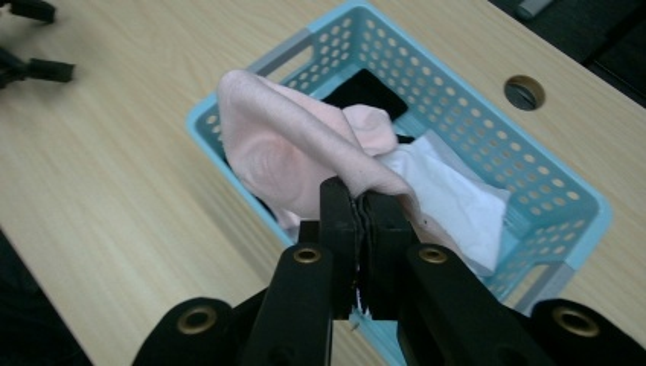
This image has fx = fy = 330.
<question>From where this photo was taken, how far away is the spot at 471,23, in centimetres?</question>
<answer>42.0</answer>
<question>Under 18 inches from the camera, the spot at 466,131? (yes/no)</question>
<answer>Yes.</answer>
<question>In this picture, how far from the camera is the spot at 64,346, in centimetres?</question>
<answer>34.8</answer>
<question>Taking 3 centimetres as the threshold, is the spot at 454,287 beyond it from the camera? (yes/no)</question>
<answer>Yes.</answer>
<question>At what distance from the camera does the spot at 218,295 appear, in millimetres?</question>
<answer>308</answer>
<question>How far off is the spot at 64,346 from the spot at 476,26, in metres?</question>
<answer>0.602</answer>
